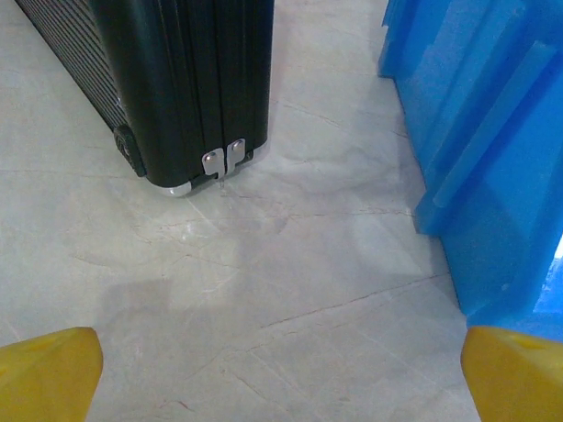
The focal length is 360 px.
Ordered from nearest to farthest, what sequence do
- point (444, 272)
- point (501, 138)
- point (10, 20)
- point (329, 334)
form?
point (501, 138) < point (329, 334) < point (444, 272) < point (10, 20)

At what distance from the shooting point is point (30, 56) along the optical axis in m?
0.250

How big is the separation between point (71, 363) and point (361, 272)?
12.2 cm

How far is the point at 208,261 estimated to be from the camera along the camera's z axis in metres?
0.165

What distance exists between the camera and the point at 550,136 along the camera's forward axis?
0.310ft

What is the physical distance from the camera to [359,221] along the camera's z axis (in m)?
0.185

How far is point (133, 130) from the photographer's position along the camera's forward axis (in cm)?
14.1

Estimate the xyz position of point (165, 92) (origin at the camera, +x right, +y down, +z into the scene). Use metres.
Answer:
(-0.041, -0.042, 0.126)

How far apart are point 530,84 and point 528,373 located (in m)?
0.077

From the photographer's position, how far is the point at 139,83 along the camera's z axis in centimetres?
12.1

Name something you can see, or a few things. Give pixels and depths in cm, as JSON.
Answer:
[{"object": "blue bin", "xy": [489, 147], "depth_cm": 12.5}]

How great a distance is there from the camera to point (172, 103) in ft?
0.430

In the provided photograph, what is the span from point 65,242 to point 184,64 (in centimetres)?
10.2

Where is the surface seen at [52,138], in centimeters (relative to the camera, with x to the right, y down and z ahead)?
(-13.1, -4.1, 20.4)

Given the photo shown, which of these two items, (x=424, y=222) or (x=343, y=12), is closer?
(x=424, y=222)

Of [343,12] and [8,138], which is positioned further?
[343,12]

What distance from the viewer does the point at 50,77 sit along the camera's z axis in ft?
0.778

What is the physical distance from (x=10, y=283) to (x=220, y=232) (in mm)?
92
